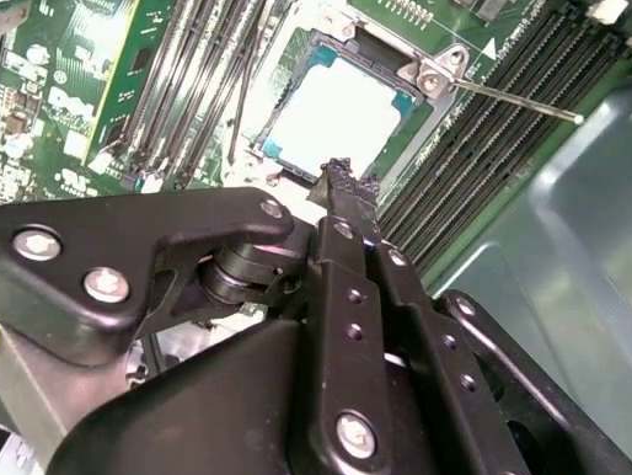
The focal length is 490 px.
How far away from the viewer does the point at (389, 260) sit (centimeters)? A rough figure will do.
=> 12 cm
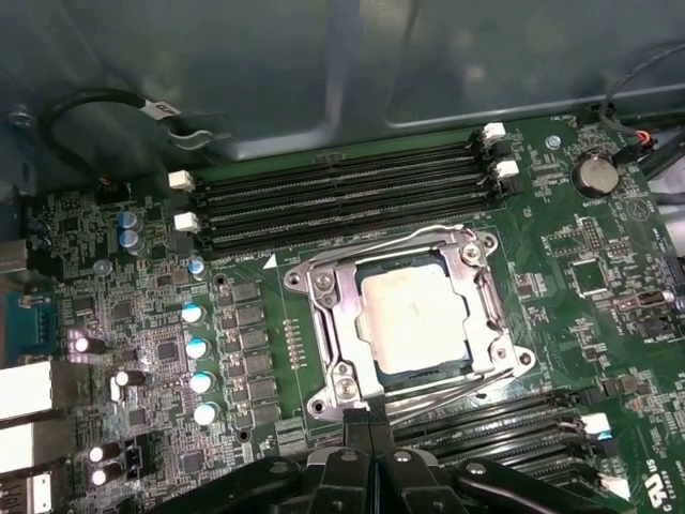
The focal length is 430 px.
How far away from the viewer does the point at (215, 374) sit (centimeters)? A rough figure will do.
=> 18 cm
